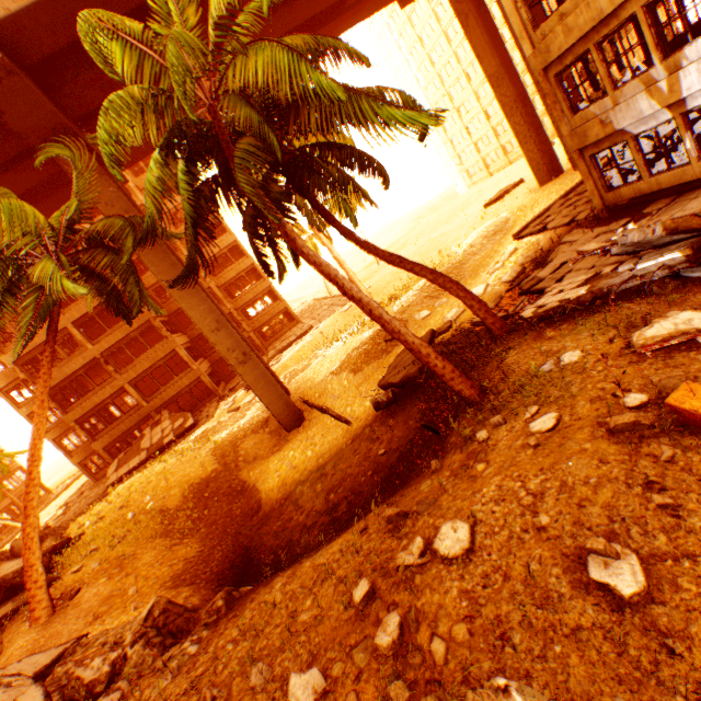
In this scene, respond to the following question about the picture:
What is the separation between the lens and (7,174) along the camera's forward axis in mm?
16297

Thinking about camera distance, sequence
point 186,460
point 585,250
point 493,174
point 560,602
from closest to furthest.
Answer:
point 560,602 < point 585,250 < point 186,460 < point 493,174

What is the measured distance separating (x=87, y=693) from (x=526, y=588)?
26.3 ft

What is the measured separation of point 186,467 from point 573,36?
908 inches

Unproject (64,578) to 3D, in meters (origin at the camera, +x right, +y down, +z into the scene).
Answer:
(-8.97, 7.15, 10.98)

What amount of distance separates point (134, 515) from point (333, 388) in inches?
412

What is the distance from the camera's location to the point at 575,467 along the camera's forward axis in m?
4.41

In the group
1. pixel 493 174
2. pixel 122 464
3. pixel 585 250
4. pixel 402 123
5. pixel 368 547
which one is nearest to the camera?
pixel 368 547

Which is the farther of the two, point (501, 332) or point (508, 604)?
point (501, 332)

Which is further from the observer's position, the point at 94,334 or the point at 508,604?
the point at 94,334

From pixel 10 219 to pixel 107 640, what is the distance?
9011mm

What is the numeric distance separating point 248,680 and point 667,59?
16390mm

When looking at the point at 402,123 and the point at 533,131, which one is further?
the point at 533,131

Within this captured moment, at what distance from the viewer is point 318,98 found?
26.1ft

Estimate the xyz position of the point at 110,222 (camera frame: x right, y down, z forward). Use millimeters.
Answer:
(-6104, -3240, 8898)

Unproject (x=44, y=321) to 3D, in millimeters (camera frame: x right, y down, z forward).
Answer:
(-7486, -710, 8570)

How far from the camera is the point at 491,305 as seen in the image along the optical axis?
49.8ft

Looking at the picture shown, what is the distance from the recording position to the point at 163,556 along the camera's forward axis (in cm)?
1153

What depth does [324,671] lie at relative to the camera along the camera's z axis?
392 centimetres

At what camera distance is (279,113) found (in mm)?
10164

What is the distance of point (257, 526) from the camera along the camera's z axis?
493 inches

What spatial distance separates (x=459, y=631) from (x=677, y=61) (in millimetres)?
14316

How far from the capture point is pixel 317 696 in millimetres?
3744
